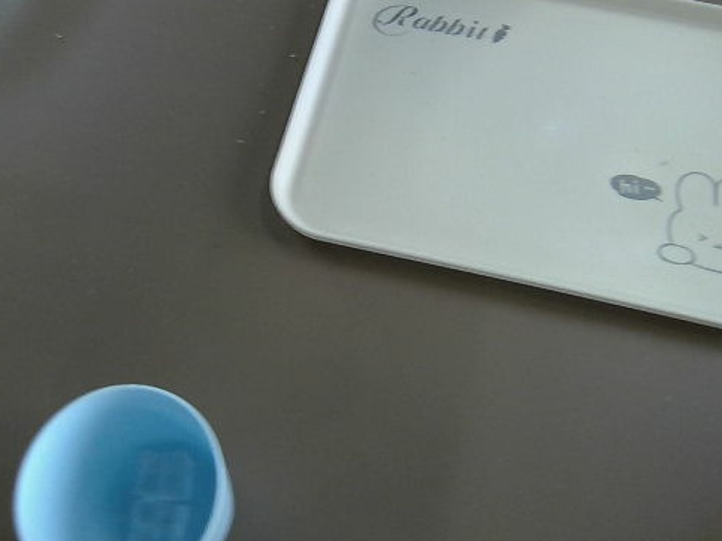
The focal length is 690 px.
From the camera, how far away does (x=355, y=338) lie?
363mm

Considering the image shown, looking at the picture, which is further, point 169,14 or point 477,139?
point 169,14

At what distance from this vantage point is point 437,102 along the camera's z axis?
0.424 m

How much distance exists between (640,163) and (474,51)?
0.406 feet

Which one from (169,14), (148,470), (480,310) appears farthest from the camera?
(169,14)

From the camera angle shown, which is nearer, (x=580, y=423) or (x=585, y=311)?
(x=580, y=423)

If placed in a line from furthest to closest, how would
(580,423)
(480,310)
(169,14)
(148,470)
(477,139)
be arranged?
(169,14) → (477,139) → (480,310) → (580,423) → (148,470)

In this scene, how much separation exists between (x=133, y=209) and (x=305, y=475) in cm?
17.9

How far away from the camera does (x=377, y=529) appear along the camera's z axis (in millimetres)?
326

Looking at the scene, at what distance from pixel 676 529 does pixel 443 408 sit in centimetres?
11.9

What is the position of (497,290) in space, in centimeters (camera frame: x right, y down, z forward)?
(7.3, 1.1, 37.5)

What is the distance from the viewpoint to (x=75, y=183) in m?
0.400

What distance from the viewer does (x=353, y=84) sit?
1.408 feet

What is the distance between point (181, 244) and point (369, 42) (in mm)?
180

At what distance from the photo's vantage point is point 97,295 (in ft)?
1.219

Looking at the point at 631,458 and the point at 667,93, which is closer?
the point at 631,458

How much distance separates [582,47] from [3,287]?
1.233 ft

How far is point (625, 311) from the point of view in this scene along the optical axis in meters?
0.371

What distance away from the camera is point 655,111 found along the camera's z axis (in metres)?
0.422

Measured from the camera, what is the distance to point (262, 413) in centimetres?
34.7

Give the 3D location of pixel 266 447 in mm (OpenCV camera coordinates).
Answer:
(-46, 87, 341)

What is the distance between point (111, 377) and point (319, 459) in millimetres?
115

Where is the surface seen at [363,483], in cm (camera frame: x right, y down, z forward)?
(0.1, 10.2, 33.5)
